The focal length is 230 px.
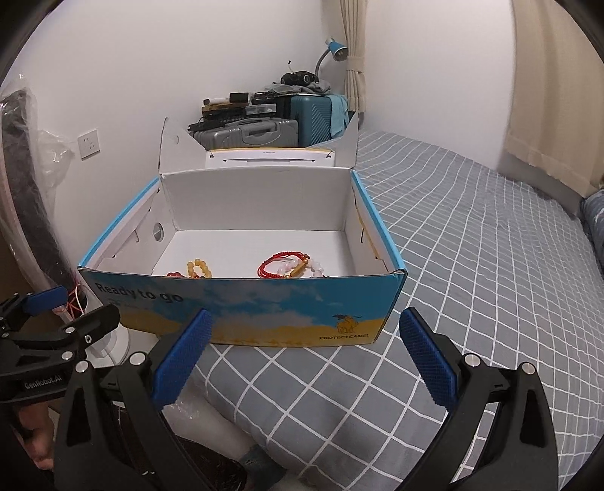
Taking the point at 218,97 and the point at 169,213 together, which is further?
the point at 218,97

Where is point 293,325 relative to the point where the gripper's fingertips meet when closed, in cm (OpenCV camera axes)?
(-1.4, 3.9, 8.5)

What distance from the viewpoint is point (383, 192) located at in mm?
637

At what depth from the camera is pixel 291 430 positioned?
6.82 inches

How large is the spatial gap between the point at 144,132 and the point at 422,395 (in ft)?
3.634

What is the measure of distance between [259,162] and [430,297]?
502 mm

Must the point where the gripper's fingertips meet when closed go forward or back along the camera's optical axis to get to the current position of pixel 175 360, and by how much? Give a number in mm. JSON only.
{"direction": "back", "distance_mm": 60}

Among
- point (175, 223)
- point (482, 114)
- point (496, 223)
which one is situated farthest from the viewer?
point (482, 114)

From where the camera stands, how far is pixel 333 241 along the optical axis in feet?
1.306

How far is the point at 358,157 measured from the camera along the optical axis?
904 mm

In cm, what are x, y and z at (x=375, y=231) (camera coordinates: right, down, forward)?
(7.2, -1.6, 24.3)

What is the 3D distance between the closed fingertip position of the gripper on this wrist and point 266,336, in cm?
12.1

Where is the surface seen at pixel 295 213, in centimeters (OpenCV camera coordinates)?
(-2.1, -5.7, 40.0)

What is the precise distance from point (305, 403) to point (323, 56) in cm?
158.1

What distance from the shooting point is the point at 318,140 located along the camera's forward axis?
1.092m

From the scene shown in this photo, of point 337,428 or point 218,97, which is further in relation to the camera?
point 218,97

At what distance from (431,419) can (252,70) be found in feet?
4.390

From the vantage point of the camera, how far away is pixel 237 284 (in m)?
0.175

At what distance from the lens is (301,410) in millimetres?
188

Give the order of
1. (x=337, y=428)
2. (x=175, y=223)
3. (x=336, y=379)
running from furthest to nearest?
(x=175, y=223) > (x=336, y=379) > (x=337, y=428)

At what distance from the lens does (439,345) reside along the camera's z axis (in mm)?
74

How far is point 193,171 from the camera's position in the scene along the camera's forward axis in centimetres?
34.3

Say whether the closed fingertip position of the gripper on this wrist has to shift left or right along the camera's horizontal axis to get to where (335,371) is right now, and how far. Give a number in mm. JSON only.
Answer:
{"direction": "right", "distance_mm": 29}

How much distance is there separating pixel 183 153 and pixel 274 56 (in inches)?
37.42

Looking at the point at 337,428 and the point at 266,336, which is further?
the point at 266,336

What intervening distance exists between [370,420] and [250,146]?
0.903 m

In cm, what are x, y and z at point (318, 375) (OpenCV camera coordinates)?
(1.1, 13.6, 21.7)
